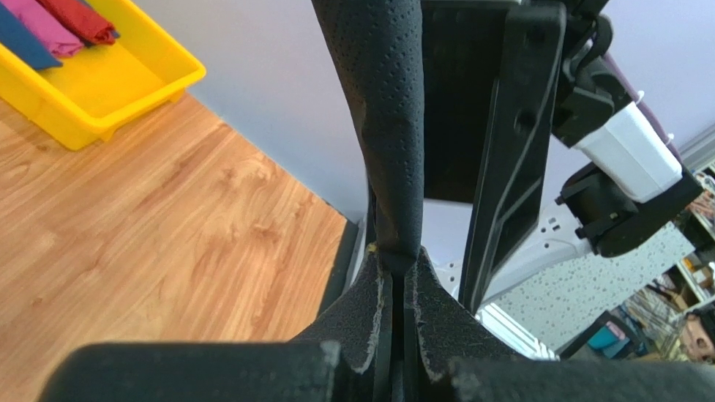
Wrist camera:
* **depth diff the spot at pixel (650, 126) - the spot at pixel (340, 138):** -443 mm
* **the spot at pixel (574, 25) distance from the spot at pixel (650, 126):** 167 mm
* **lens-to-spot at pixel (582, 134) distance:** 308 mm
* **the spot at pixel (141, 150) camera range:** 629 mm
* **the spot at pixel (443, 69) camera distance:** 206 mm
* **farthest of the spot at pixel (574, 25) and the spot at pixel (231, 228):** The spot at pixel (231, 228)
